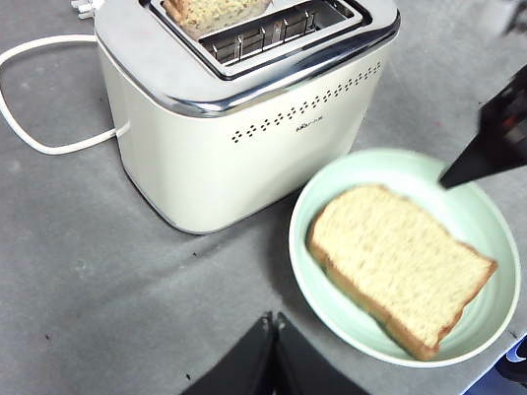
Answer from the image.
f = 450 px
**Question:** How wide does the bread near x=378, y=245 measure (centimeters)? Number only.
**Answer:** 15.3

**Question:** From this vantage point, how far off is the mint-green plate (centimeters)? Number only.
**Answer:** 44.1

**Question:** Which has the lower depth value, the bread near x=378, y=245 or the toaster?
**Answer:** toaster

